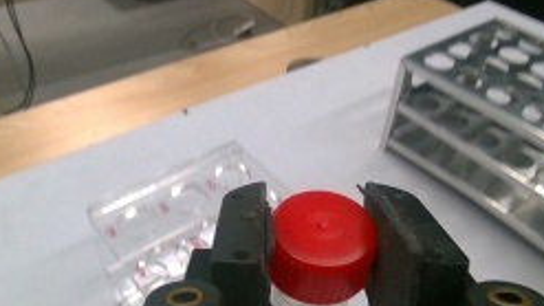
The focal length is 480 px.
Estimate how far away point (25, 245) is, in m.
0.276
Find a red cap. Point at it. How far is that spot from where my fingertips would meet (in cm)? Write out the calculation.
Where the fingertips would meet: at (308, 226), depth ≈ 11.2 cm
Red cap: at (322, 225), depth ≈ 9.0 cm
Forward = object depth − fingertip depth = 9.0 − 11.2 = -2.2 cm
Right of the fingertips ≈ 0.1 cm
Down from the fingertips ≈ -0.1 cm
Straight-line distance = √(forward² + right² + down²) = √((-2.2)² + 0.1² + (-0.1)²) = 2.2 cm
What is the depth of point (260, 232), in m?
0.083
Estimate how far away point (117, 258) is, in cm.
18.7
